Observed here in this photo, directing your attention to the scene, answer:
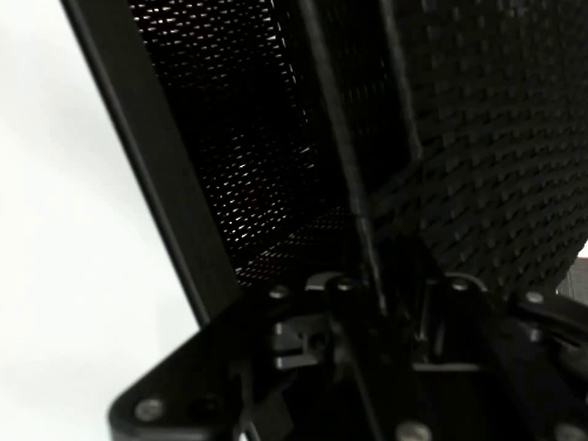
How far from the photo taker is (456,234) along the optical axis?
0.187 meters

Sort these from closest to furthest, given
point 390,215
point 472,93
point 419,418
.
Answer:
point 419,418 < point 390,215 < point 472,93

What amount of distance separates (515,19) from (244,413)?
0.755ft

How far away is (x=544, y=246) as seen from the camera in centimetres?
24.4

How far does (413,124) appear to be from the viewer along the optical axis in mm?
169

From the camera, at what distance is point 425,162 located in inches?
6.82

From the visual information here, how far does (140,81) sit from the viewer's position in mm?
127

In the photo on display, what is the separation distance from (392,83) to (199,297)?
0.101m

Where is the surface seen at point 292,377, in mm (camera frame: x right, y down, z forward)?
(0, 43, 122)

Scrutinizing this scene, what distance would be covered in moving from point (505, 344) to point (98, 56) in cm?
12.1

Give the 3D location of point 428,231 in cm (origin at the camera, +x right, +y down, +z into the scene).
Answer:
(5.2, 0.4, 17.3)

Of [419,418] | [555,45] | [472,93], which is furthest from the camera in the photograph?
[555,45]

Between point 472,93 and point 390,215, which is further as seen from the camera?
point 472,93

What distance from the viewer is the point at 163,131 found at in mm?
132

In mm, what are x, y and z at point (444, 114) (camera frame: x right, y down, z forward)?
(61, -43, 182)

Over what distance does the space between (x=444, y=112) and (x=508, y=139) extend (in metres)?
0.058

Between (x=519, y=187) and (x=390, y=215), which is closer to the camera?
(x=390, y=215)

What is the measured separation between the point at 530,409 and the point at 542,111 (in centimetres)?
21.9

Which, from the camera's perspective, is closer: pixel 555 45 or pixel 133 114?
pixel 133 114

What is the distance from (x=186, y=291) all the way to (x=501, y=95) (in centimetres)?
17.5

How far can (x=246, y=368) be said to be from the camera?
0.098m

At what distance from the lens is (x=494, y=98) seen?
211mm

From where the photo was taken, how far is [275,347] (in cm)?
11.1
